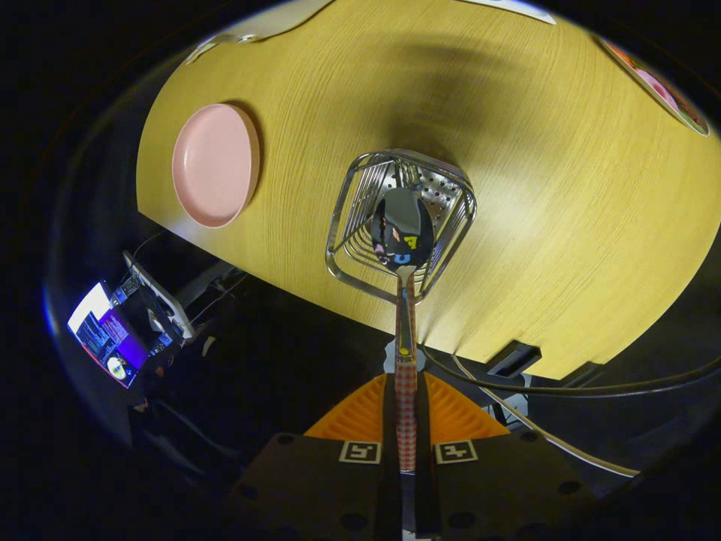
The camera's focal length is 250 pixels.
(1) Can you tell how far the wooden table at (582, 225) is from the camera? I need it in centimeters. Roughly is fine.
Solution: ~16 cm
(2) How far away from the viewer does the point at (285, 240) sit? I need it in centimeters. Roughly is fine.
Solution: ~32 cm
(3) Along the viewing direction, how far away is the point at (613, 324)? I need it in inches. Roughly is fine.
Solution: ~8 in
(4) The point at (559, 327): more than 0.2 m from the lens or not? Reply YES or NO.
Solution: YES
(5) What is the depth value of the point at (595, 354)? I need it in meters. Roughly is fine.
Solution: ~0.23 m
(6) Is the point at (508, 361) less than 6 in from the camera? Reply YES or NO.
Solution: NO
